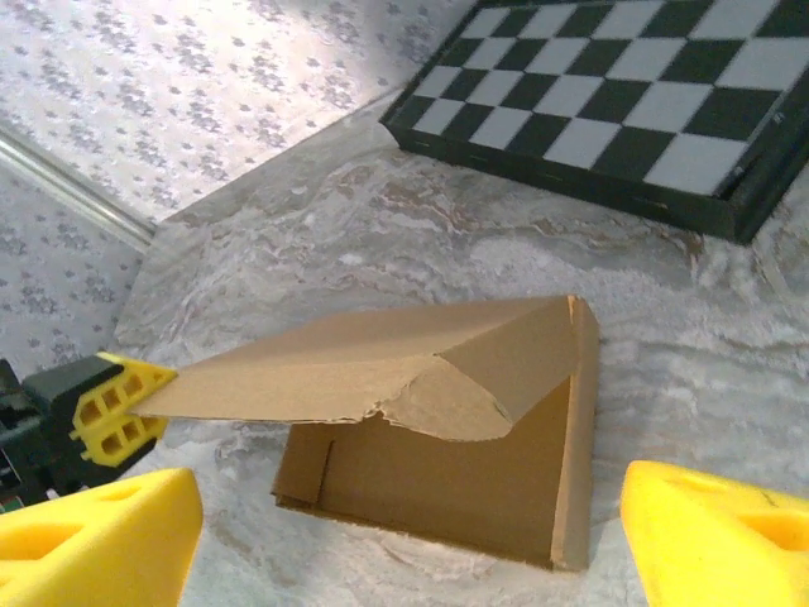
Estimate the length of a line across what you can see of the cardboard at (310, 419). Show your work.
Real size ≈ 23.6 cm
Edge pixels: (137, 411), (591, 434)
Apparent size = √((591 − 137)² + (434 − 411)²) = 455 px
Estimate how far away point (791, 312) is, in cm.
25.9
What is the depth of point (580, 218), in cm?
36.5
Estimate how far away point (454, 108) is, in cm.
45.2
